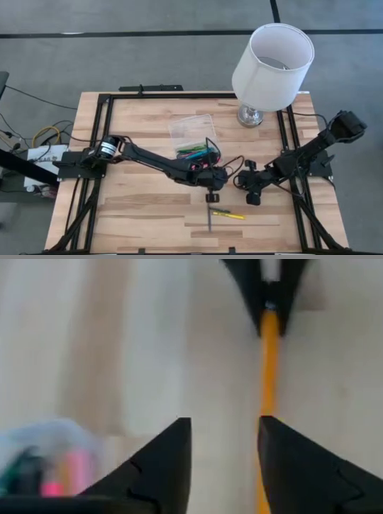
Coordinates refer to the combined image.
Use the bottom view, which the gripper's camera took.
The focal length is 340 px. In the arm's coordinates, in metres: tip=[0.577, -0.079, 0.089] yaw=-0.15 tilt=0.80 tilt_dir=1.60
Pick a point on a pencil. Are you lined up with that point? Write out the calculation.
Pencil: pixel (266, 381)
Spot straight below the gripper: (243, 475)
Gap right in the image ≈ 0.018 m
Gap up in the image ≈ 0.051 m
Image right, in the arm's axes = (cos(yaw), sin(yaw)) = (cos(-0.15), sin(-0.15)) = (0.989, -0.149)
Image up, in the arm's axes = (-sin(yaw), cos(yaw)) = (0.149, 0.989)
Move = gap right * image right + gap up * image up = 0.018 * (0.989, -0.149) + 0.051 * (0.149, 0.989) = (0.025, 0.048) m
Goal = tip + move = (0.577, -0.079) + (0.025, 0.048) = (0.602, -0.031) m
Distance to move = sqrt(0.025^2 + 0.048^2) = 0.054 m
Lined up (within 0.02 m)? 0.054 >= 0.02, so no
